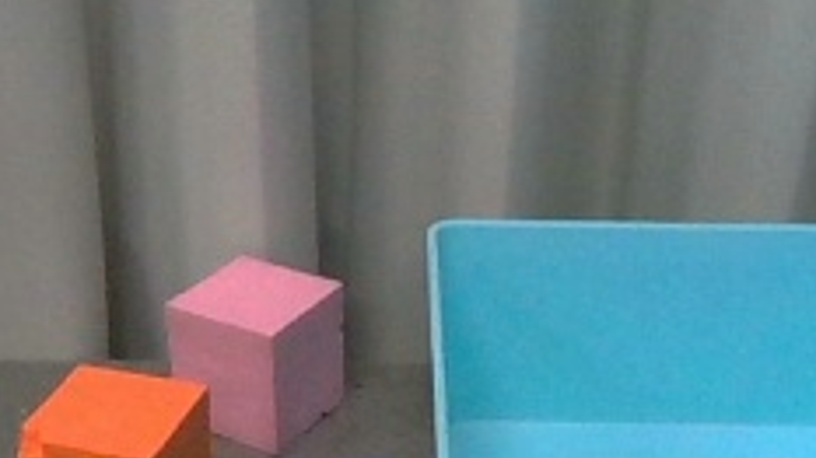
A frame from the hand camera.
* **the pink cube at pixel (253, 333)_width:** 8 centimetres
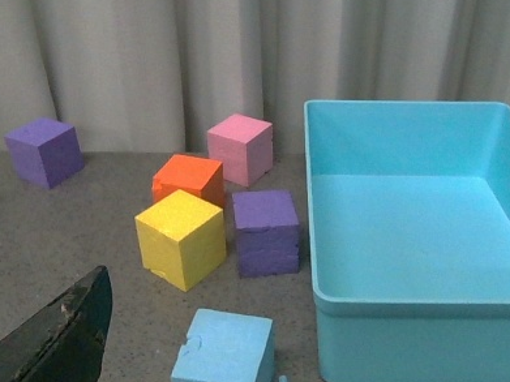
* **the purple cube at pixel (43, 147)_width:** 8 centimetres
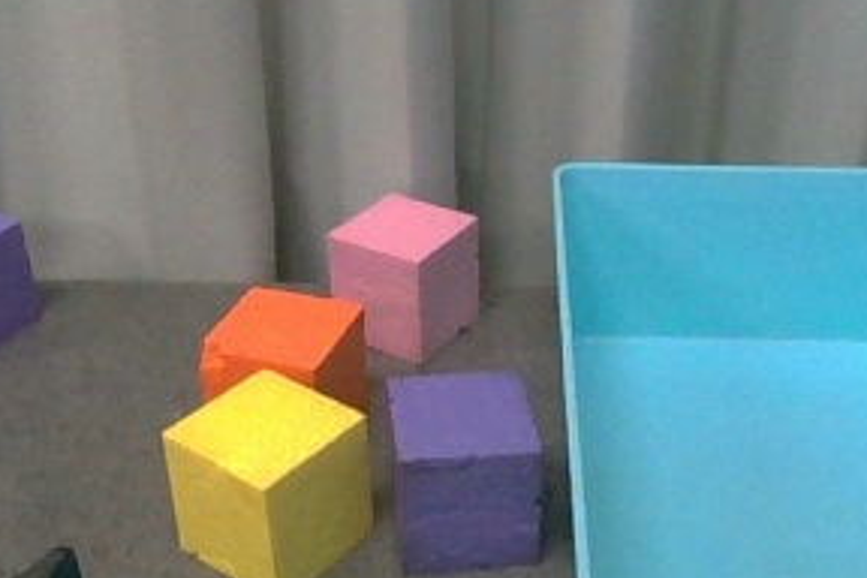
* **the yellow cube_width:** 10 centimetres
